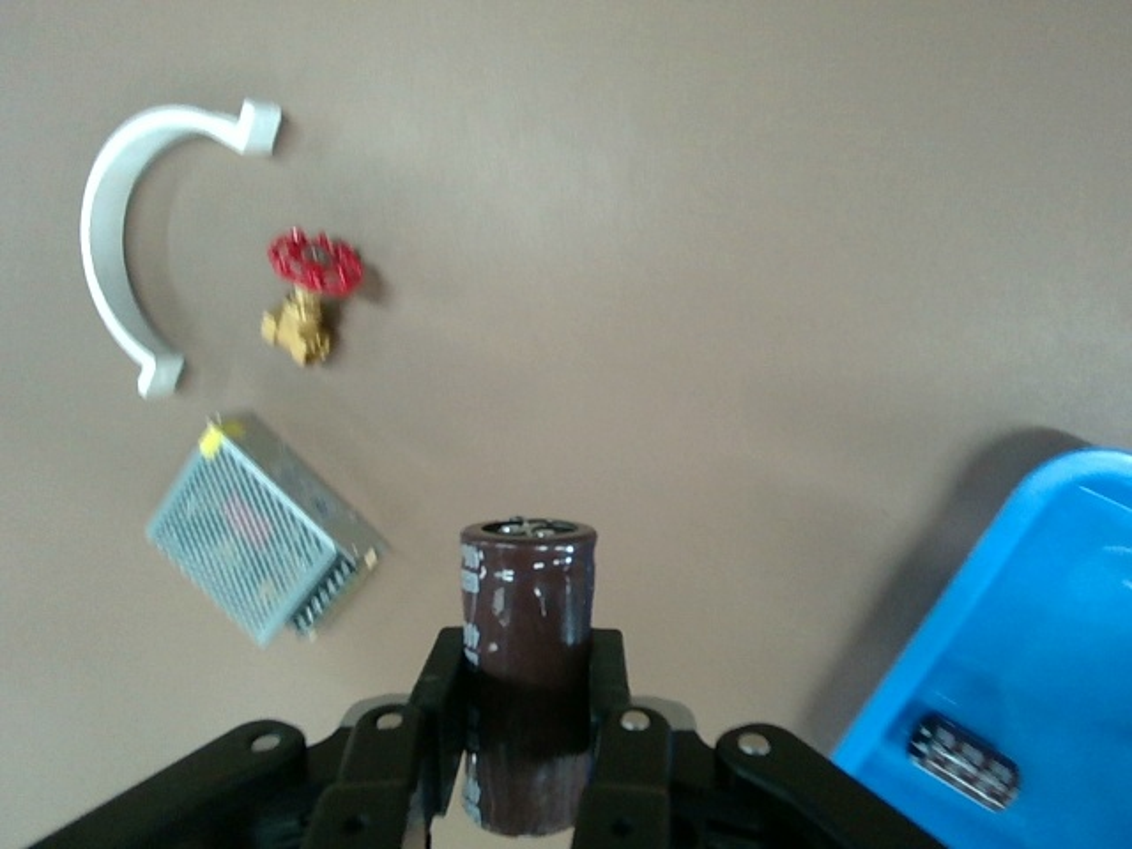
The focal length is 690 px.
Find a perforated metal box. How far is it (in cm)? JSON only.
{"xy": [250, 522], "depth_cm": 42.9}
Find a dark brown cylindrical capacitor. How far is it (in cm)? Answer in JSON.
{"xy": [527, 566], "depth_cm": 13.6}
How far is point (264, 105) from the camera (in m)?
0.41
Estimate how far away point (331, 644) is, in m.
0.48
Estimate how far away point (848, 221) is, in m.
0.34
